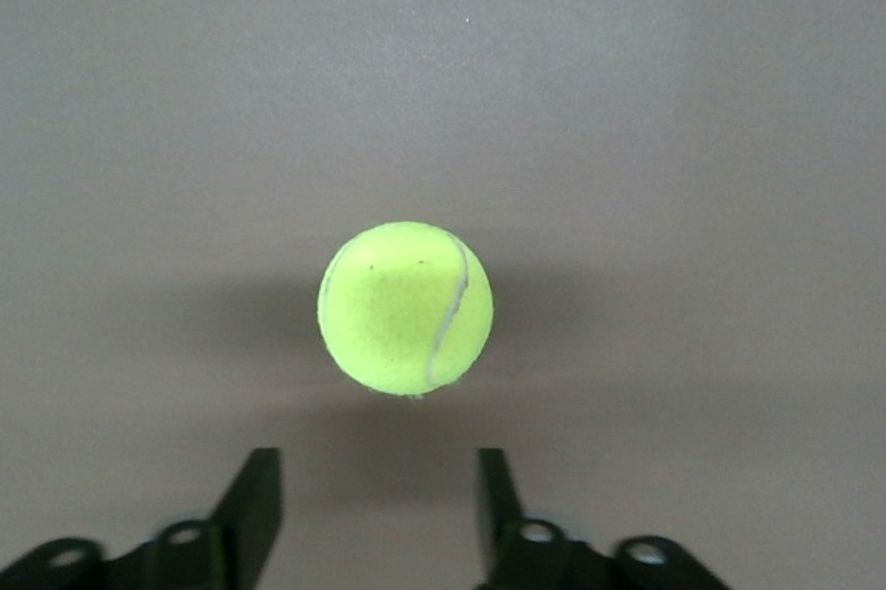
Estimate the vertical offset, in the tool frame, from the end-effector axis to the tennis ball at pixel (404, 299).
The up/down offset of the tennis ball at pixel (404, 299) from the tool axis, in the gripper's frame, is 4.2 cm up.

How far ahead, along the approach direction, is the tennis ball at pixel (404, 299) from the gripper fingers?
Projected onto the approach axis, the distance from the fingertips to the tennis ball at pixel (404, 299) comes to 4.4 cm.

